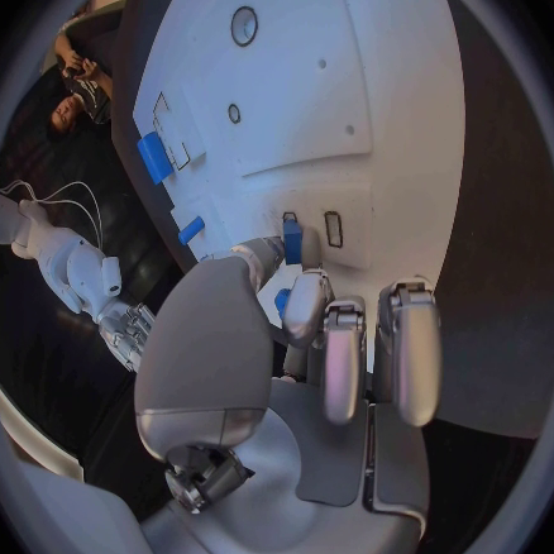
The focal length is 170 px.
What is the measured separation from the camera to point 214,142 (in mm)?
141

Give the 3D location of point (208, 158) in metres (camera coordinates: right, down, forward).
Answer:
(-0.074, -0.102, 0.160)

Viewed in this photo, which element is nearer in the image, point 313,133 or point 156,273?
point 313,133

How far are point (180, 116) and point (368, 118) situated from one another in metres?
0.168

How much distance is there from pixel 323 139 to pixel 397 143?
0.042 metres

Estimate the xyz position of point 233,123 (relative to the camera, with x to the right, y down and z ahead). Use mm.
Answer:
(-34, -96, 111)

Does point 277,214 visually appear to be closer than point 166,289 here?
Yes

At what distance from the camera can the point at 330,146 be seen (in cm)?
8.5

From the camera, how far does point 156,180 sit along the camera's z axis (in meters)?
0.198

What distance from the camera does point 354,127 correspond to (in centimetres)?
7.2

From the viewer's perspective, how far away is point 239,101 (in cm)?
9.7

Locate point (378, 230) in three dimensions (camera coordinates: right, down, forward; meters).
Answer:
(0.069, -0.025, 0.103)

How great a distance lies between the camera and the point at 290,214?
0.132 meters

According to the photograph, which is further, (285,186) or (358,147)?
(285,186)

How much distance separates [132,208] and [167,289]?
559mm

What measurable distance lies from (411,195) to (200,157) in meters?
0.199

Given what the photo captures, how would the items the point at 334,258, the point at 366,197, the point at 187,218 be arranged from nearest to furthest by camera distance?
the point at 366,197 → the point at 334,258 → the point at 187,218

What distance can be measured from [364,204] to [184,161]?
0.574 feet

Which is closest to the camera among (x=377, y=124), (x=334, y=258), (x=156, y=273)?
(x=377, y=124)

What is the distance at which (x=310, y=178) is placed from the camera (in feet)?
0.365

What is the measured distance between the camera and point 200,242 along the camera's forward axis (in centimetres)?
27.1

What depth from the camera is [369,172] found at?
86 mm

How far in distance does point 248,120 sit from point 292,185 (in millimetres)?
51
